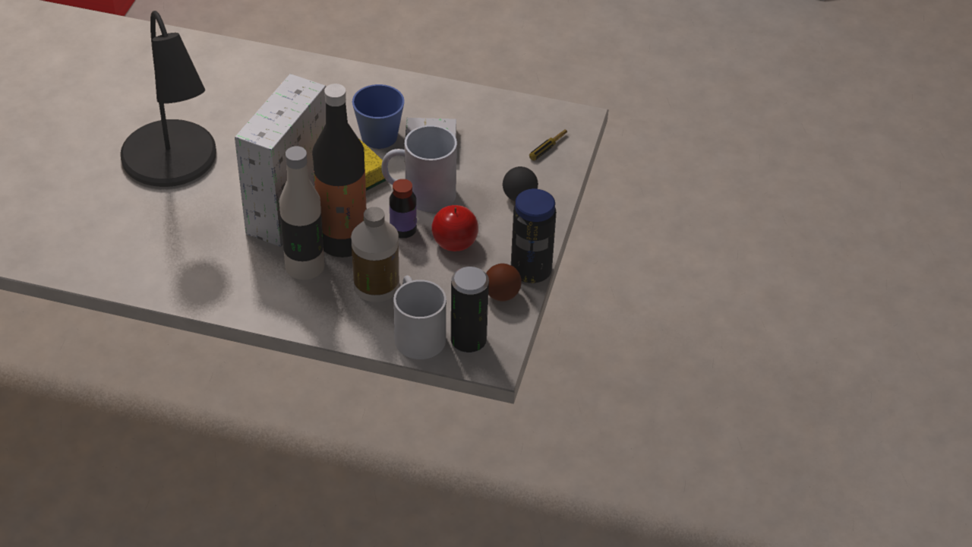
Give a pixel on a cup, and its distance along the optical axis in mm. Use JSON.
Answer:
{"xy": [378, 114], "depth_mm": 2743}

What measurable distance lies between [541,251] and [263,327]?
426 mm

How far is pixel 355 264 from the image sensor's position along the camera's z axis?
2.449m

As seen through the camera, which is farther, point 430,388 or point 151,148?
point 430,388

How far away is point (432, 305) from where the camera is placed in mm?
2424

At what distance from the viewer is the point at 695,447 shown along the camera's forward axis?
128.37 inches

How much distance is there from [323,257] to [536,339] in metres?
1.013

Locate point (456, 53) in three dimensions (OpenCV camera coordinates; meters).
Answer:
(-0.072, -0.542, 4.087)

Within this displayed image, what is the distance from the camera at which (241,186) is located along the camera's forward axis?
2.499m

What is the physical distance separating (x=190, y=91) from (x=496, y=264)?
1.693 ft

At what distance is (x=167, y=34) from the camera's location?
2415 millimetres

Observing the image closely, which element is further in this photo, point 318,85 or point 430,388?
point 430,388

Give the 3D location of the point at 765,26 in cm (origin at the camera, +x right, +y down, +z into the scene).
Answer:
(70.7, -62.5, 419.1)

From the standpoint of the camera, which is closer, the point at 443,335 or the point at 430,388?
the point at 443,335

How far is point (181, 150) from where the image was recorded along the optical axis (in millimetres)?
2677

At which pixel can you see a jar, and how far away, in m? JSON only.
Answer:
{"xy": [533, 235], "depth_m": 2.435}

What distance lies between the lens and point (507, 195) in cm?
261.9

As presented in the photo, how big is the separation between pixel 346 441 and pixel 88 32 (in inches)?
36.58

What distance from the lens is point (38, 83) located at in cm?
281.0
